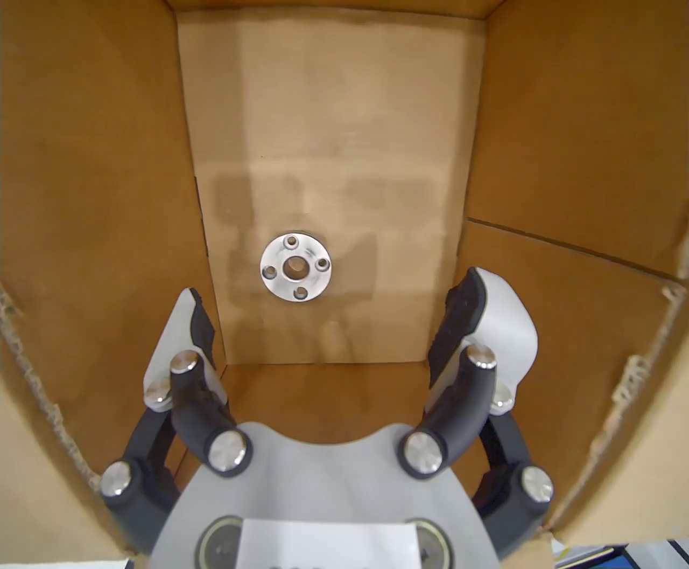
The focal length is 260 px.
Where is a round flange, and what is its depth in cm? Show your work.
Pixel: (296, 268)
Endpoints: (260, 267), (331, 267)
Span in the image = 331 - 260 = 71 px
Physical span ≈ 5.6 cm
Distance from the camera = focal length · physical span / span in the image = 260 · 5.6 / 71 = 20.5 cm
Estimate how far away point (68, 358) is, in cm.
9.6
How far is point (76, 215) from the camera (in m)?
0.099
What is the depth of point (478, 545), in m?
0.044
